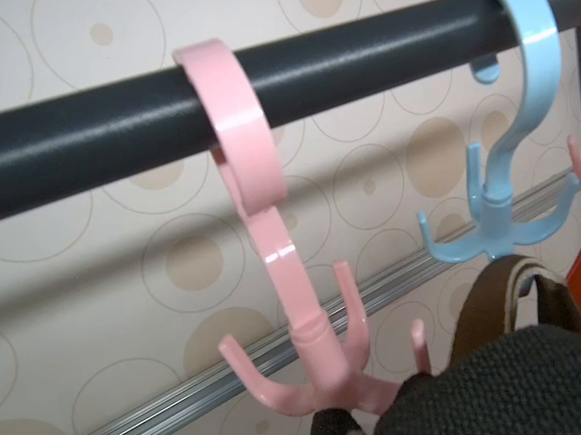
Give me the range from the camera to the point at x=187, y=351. 49.9cm
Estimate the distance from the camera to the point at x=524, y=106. 11.3cm
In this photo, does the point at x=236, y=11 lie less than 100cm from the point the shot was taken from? yes
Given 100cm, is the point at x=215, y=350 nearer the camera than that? yes
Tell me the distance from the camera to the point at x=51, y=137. 9.0cm
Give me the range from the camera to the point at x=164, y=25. 43.4cm
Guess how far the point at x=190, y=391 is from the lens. 49.2cm
